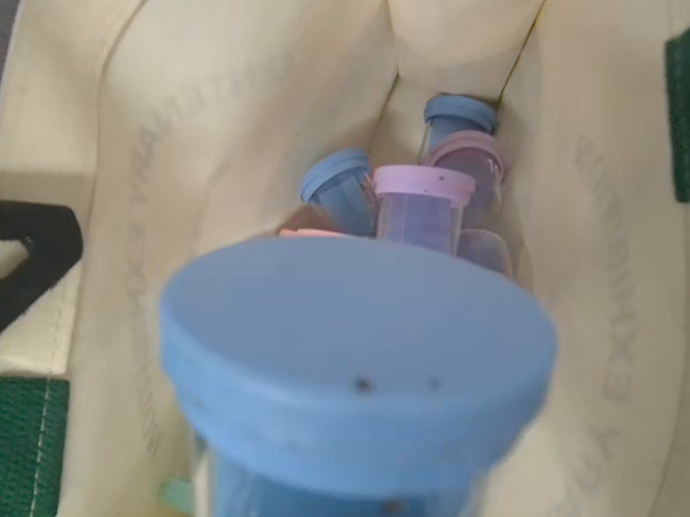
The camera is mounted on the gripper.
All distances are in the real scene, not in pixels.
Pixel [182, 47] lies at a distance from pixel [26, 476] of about 0.135 m.
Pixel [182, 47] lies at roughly 0.171 m from the camera.
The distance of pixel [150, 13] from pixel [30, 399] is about 0.118 m.
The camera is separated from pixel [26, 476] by 0.142 m.
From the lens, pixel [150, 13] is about 0.160 m away.
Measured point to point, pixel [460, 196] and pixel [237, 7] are 0.106 m apart.
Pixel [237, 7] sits 0.175 m from the camera.
